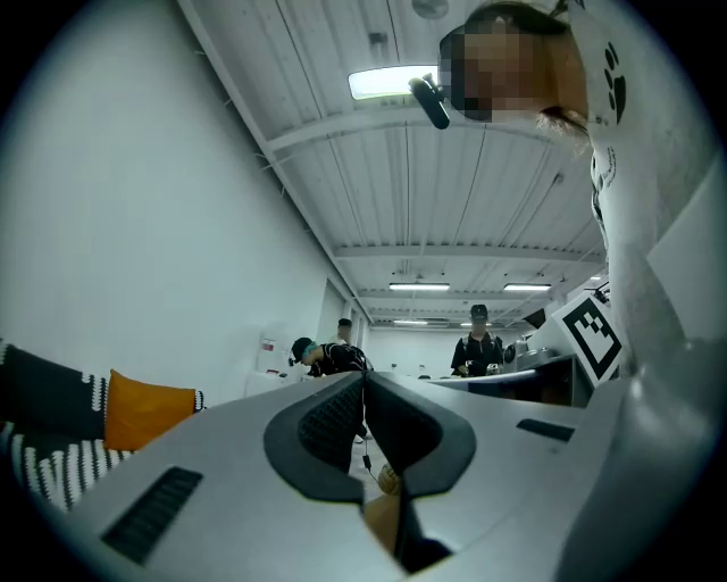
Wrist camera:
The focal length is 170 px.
1. Report the depth value at the spot at (342, 251). I need it in m. Number only.
3.11
2. Which lies at a shorter distance from the camera: the spot at (422, 183) or the spot at (227, 199)?
spot at (227, 199)
3. Would the spot at (245, 232) be more than 2 metres from the camera in this shot? Write 1 for yes and 0 for no.
0
4. What depth would a depth sensor at the camera report for the spot at (283, 233), in m? Number only.
2.01
5. Given the spot at (372, 312) and the spot at (428, 138), return the one closer to the camera.
spot at (428, 138)
